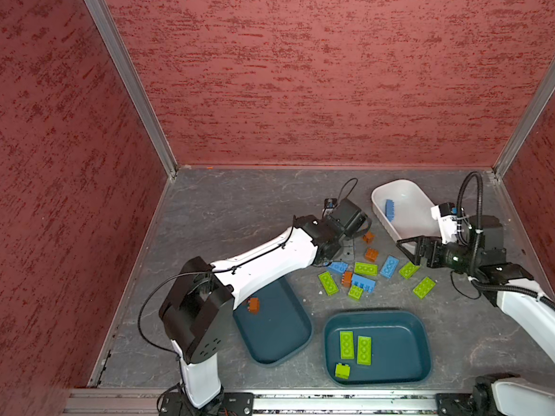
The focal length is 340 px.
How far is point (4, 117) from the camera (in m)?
0.61
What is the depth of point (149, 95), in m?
1.06
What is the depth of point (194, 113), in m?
1.11
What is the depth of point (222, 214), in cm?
111.6
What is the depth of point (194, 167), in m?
1.27
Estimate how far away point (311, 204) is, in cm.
114.2
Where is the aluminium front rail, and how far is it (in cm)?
(100, 412), 75.9 cm
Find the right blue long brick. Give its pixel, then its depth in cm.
(391, 263), 99.7 cm
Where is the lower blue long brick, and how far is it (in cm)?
(365, 284), 93.0 cm
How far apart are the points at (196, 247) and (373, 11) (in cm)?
81.5
